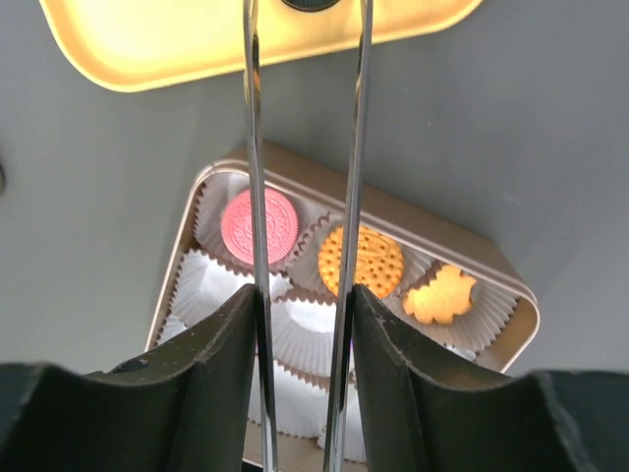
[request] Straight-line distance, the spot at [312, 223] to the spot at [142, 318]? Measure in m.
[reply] About 0.159 m.
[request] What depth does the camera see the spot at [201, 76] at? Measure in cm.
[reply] The depth is 19.9 cm.
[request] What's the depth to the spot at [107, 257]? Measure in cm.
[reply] Its depth is about 26.3 cm.
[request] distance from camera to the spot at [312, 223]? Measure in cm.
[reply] About 21.3 cm.
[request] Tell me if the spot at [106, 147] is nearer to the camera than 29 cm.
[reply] yes
